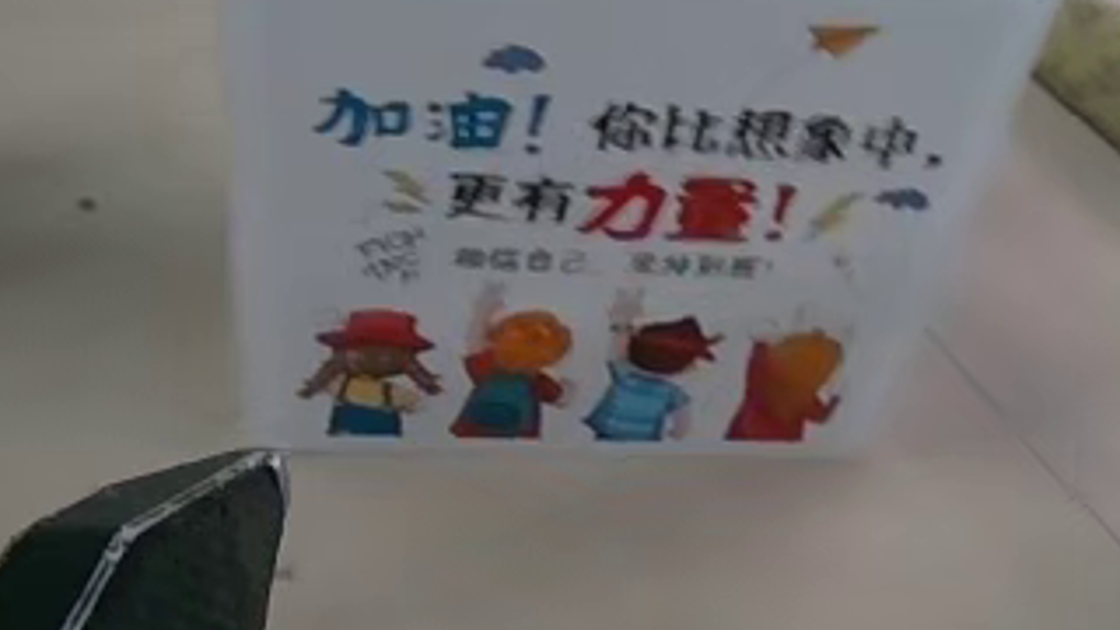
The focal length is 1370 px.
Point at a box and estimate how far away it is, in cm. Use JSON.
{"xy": [628, 117], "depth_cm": 30.2}
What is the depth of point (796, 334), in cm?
34.7
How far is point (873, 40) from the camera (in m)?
0.294
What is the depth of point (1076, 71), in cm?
48.7
